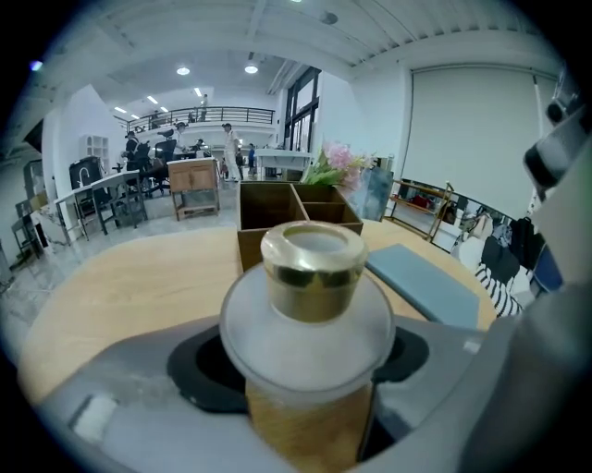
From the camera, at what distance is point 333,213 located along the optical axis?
9.81 inches

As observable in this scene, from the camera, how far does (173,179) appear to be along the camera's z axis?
1242 millimetres

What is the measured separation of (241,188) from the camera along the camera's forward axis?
216 mm

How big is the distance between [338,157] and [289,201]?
0.372 feet

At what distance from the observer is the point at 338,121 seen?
7.154 ft

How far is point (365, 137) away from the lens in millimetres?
1794

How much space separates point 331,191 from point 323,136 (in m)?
3.098

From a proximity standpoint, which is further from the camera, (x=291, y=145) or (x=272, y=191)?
(x=291, y=145)

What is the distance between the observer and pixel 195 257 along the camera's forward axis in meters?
0.207

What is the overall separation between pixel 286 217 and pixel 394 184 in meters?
1.995

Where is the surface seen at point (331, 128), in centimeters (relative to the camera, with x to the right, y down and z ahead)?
(66.7, -225.7, 238.1)

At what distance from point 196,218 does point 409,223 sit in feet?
9.007

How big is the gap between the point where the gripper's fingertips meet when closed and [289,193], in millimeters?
197

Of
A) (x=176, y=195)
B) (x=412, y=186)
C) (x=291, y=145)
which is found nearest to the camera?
(x=412, y=186)

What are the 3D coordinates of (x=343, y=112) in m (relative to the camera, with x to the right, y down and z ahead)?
(0.829, -2.362, 1.998)

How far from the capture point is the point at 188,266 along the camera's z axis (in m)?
0.185

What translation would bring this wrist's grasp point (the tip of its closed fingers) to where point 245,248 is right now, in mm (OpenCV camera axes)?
(-71, -42, 50)

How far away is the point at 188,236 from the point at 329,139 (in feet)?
10.430

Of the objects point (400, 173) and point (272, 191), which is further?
point (400, 173)

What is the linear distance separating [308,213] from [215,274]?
17.3 centimetres

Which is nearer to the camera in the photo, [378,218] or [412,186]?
[412,186]

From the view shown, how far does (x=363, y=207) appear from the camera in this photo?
1593 millimetres

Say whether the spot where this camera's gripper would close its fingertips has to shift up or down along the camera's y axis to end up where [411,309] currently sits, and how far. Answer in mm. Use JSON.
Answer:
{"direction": "down", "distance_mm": 42}

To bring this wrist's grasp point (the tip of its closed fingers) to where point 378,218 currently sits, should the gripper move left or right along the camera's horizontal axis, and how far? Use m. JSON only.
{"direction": "right", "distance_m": 1.096}

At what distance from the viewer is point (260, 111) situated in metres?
4.692

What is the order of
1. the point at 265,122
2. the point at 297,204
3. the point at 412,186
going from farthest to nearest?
the point at 265,122 → the point at 412,186 → the point at 297,204

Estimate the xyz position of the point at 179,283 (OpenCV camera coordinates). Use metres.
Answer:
(-0.164, 0.061, 0.154)
